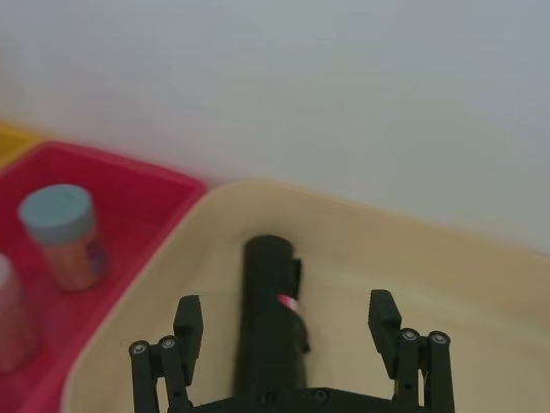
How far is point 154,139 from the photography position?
1.250 feet

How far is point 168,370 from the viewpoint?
0.134 meters

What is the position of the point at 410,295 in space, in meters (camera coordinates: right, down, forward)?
(0.124, 0.082, 0.373)

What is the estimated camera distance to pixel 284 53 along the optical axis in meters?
0.298

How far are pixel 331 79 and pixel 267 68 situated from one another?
0.049 metres

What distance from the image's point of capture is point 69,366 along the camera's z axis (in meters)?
0.222

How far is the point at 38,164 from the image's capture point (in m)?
0.375

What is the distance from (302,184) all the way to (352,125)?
0.073 m

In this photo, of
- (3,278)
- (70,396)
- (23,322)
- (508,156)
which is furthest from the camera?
(508,156)

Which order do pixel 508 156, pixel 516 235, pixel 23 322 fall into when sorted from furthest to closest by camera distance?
pixel 516 235 > pixel 508 156 > pixel 23 322

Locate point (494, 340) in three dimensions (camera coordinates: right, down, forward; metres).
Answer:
(0.191, 0.117, 0.351)

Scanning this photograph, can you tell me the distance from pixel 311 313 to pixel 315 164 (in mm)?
129

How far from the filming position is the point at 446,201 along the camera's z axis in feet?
1.084

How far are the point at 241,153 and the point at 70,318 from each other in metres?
0.198

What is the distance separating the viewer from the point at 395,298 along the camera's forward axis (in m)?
0.371

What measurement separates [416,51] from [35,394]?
1.008 feet

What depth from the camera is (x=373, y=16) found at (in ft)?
0.875

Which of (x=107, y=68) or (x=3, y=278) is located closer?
(x=3, y=278)

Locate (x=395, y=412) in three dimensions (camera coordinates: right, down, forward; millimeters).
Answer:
(32, 54, 105)

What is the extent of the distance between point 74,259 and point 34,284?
0.061 meters

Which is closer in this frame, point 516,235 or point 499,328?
point 516,235

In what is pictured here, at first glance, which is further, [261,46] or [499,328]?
[499,328]

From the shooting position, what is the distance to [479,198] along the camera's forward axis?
1.053ft
